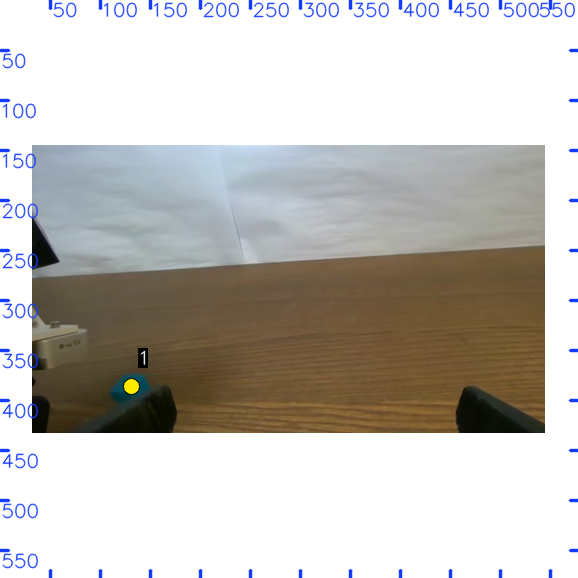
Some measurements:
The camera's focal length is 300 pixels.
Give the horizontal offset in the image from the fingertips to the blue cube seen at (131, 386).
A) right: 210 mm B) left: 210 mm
B
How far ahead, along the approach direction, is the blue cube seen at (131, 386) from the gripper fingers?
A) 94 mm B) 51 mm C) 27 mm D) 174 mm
D
